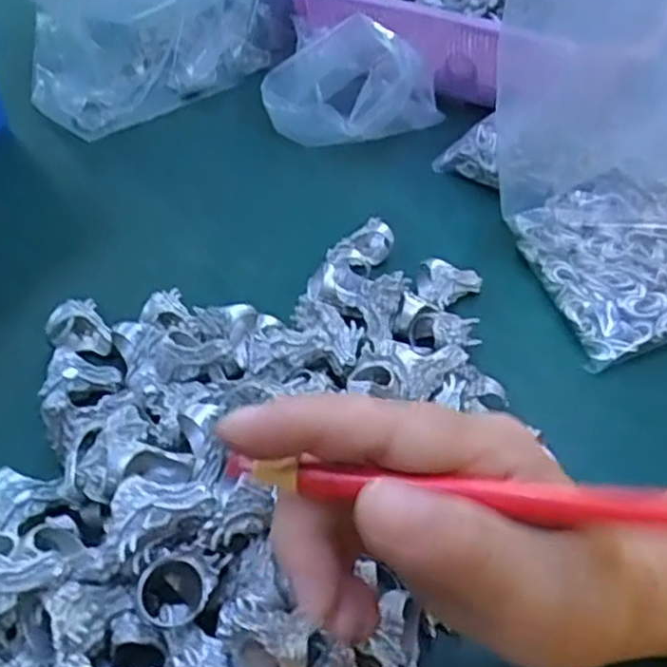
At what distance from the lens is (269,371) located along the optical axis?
13.87 inches

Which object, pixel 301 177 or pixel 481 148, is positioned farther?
pixel 301 177

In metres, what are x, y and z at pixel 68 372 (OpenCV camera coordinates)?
(-0.135, 0.020, 0.369)

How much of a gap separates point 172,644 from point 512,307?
0.26m

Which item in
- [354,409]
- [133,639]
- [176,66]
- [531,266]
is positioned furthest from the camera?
[176,66]

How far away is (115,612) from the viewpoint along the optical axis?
0.27 m

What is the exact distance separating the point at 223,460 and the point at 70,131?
1.193 ft

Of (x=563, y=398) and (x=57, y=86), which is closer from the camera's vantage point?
(x=563, y=398)

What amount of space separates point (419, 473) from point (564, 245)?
283 mm

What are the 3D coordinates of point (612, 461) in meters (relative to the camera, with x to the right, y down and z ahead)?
(0.143, 0.065, 0.367)

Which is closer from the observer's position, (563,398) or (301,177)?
(563,398)

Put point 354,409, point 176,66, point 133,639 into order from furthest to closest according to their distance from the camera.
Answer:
point 176,66, point 133,639, point 354,409

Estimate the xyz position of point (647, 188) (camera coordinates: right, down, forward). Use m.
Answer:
(0.189, -0.087, 0.430)

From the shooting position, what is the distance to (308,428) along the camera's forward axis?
17.5 cm

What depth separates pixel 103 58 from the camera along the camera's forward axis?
1.900 feet

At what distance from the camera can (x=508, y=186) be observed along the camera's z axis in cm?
47.0

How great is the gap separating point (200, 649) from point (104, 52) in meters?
0.48

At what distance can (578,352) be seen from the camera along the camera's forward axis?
0.39 metres

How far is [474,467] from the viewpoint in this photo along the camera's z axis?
0.19 m

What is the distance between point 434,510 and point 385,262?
295 mm

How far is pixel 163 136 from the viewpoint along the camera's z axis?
56.3 centimetres

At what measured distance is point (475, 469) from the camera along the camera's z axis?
0.19 meters

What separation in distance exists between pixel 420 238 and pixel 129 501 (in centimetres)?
26.9
